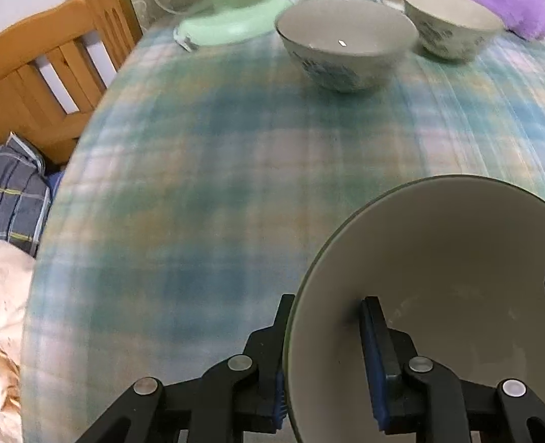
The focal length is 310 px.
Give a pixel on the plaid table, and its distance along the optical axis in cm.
[244, 153], 25.7 cm
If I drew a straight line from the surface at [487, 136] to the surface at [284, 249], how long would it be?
22.0 cm
